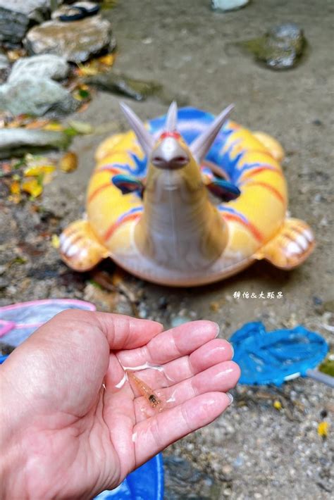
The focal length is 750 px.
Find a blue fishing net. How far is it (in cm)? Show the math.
Pixel: (275, 353)
Opposite edges: (234, 355), (328, 350)
Span in pixels = sqrt((328 - 234)^2 + (355 - 350)^2) = 94 px
Physical span ≈ 26.5 cm
Distance = focal length * physical span / span in pixels = 750 * 26.5 / 94 = 211.4 cm
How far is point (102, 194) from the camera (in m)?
2.45
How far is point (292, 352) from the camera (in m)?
2.13
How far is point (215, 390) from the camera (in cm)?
159.9
